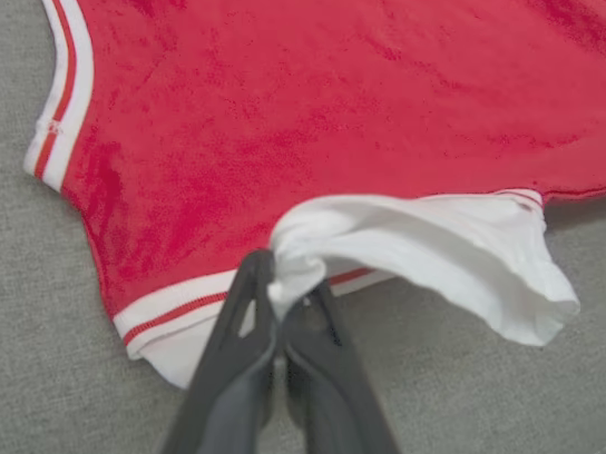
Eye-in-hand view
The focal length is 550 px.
Pixel 510,403 appears at a camera distance of 10 inches.
Pixel 69,16 has a depth from the camera of 10 inches.
Looking through the camera, pixel 377,28 is about 12 inches away.
Checking pixel 489,413 against pixel 79,377, the farther from the camera turns out to be pixel 489,413.
